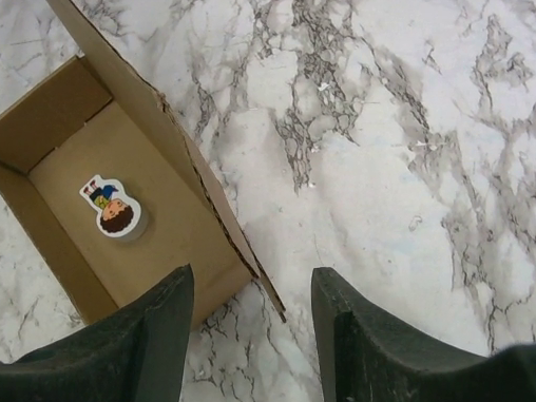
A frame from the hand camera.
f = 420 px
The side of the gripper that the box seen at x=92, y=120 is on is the left.
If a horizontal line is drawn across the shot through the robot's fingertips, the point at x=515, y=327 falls below it.
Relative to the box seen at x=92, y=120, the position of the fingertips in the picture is lower.
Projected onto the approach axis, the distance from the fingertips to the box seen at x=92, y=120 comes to 18.3 cm.
